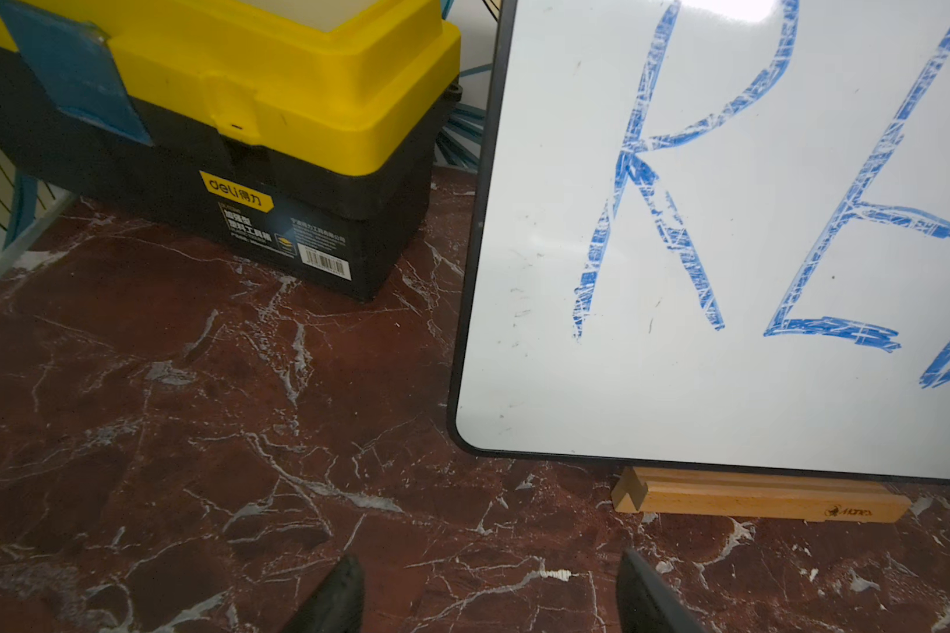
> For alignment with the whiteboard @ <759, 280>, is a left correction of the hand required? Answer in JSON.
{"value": false}
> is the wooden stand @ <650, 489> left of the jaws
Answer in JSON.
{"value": false}
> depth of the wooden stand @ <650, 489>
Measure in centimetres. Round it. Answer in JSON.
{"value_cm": 23}
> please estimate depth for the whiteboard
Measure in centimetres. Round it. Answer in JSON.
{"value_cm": 20}
